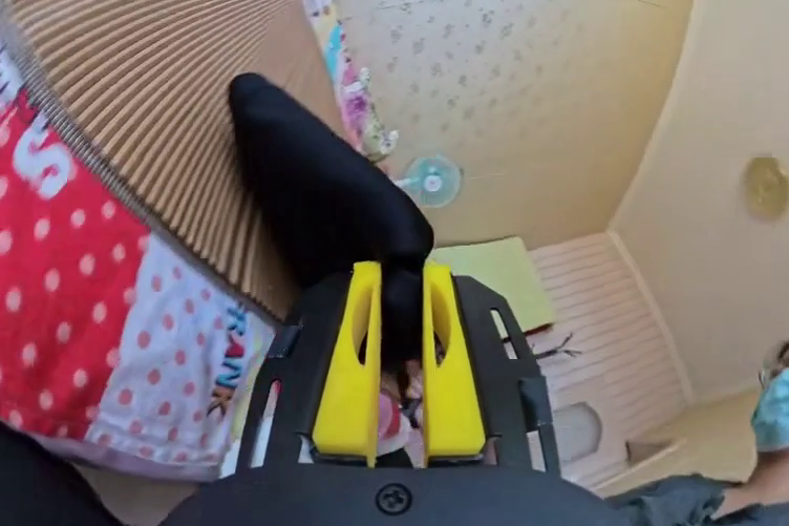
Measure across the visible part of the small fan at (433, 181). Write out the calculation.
Actual span ≈ 39.5 cm
Endpoints: (412, 162), (454, 199)
Span in the image = sqrt((454 - 412)^2 + (199 - 162)^2) = 56 px
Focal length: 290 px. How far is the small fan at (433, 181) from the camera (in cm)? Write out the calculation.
Distance from the camera = focal length * actual span / span in the image = 290 * 39.5 / 56 = 204.6 cm
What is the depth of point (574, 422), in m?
2.436
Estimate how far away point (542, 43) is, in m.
1.535
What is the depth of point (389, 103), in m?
1.821
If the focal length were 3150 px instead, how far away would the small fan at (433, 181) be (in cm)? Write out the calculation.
Distance from the camera = focal length * actual span / span in the image = 3150 * 39.5 / 56 = 2221.9 cm
